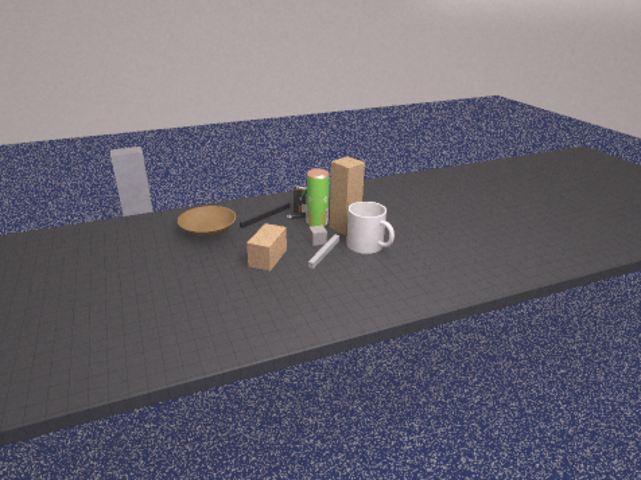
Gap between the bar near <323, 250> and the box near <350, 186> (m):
0.029m
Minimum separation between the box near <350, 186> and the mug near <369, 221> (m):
0.016m
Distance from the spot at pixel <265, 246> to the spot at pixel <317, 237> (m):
0.154m
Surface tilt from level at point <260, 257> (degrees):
90 deg
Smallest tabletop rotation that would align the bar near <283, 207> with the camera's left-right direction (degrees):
47 deg
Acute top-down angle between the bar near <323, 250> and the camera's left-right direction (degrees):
64 deg
